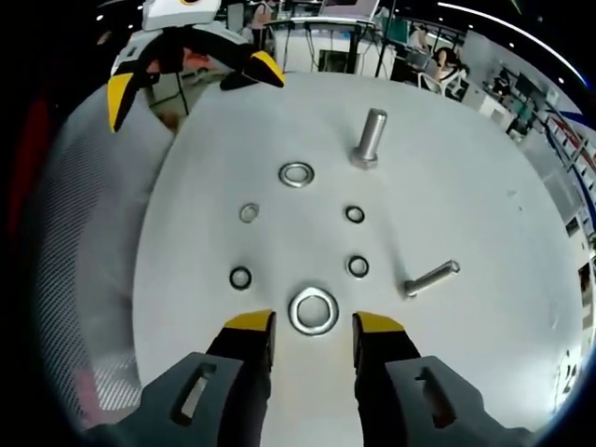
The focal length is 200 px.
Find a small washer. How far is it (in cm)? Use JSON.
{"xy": [240, 277], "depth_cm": 13.7}
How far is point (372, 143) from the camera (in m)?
0.176
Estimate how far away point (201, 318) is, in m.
0.119
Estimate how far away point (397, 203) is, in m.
0.180
